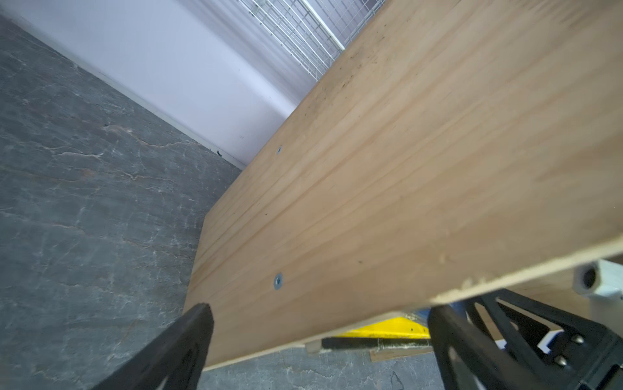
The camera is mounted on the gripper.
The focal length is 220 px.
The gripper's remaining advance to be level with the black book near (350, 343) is 0.9 in.
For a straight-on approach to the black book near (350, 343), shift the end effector 0.9 in to the right and 2.3 in down.
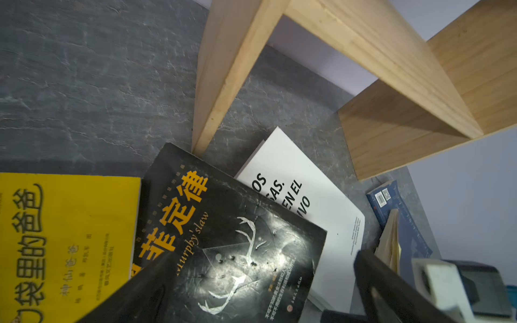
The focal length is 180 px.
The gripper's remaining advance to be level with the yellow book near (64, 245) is 1.9 in.
